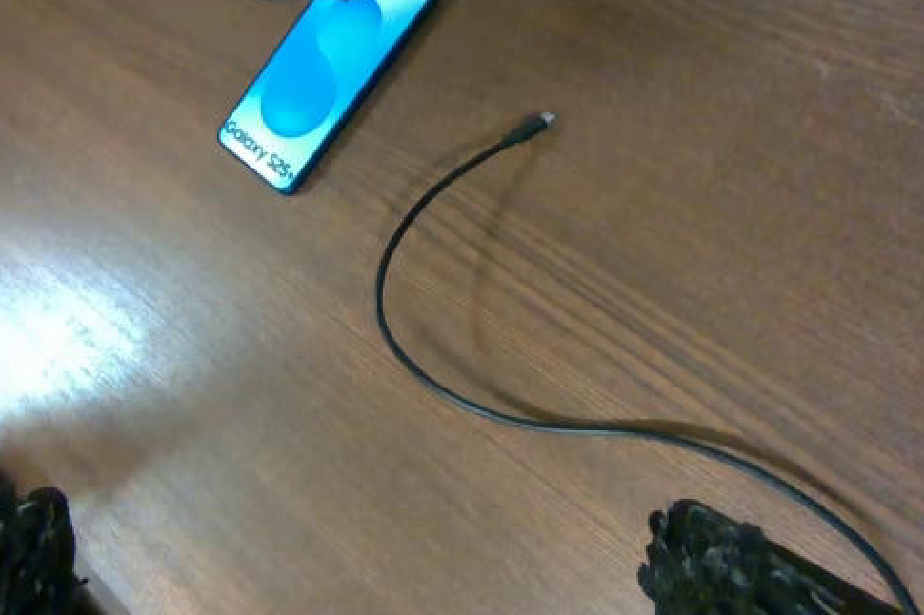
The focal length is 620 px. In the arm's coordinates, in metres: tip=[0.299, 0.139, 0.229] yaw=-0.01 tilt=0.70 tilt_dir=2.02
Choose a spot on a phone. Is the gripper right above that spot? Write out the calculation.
Phone: pixel (349, 35)
Where the gripper would land: (537, 450)
Gap right in the picture: about -0.103 m
Gap up in the picture: about 0.252 m
Picture right, in the arm's axes = (cos(yaw), sin(yaw)) = (cos(-0.01), sin(-0.01)) = (1.000, -0.010)
Picture up, in the arm's axes = (-sin(yaw), cos(yaw)) = (0.010, 1.000)
Move = gap right * picture right + gap up * picture up = -0.103 * (1.000, -0.010) + 0.252 * (0.010, 1.000) = (-0.100, 0.253) m
Target = tip + move = (0.299, 0.139) + (-0.100, 0.253) = (0.199, 0.392) m
Length of the move = sqrt((-0.100)^2 + 0.253^2) = 0.272 m
Lined up (within 0.02 m)? 0.272 >= 0.02, so no
